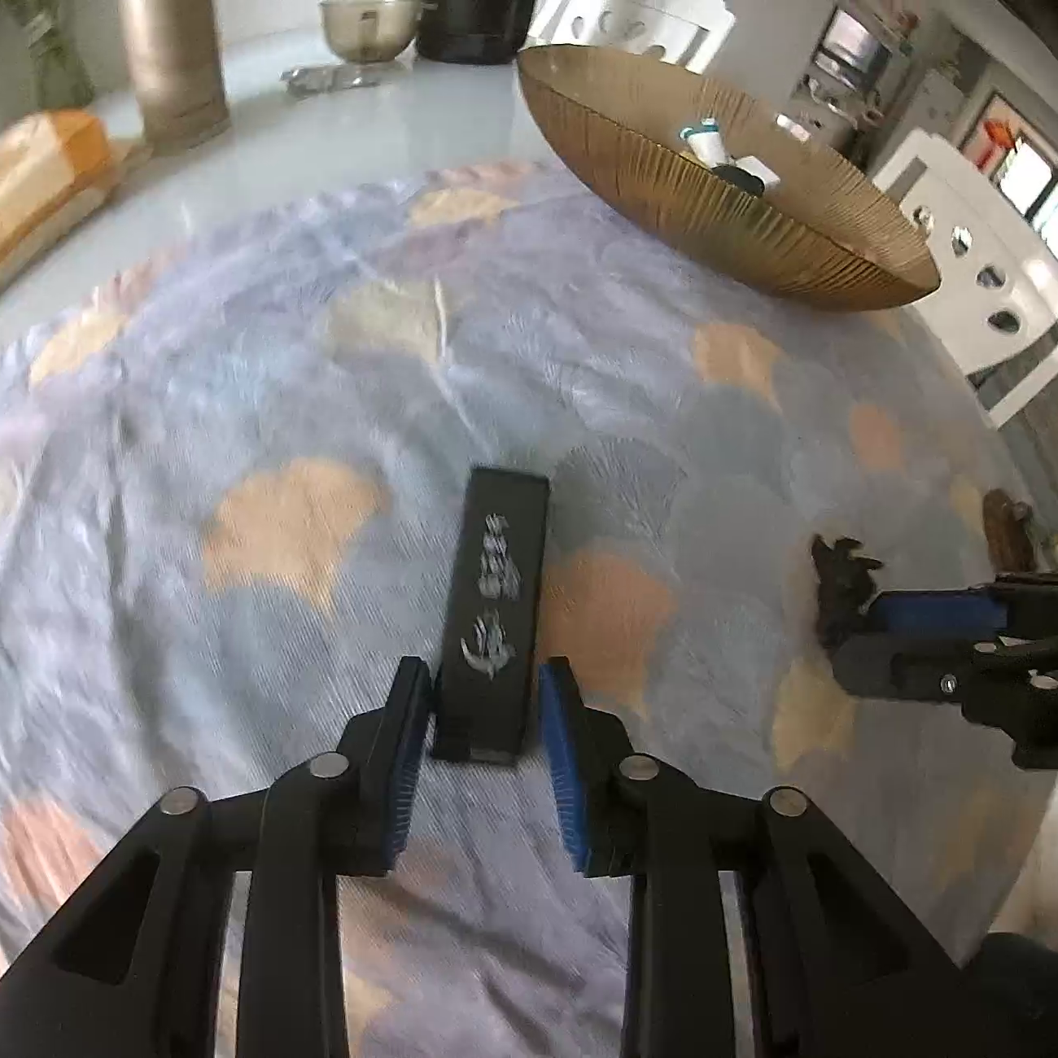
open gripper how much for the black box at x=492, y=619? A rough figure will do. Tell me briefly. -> About 1 inch.
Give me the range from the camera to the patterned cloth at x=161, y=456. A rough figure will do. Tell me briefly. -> About 5 inches from the camera.
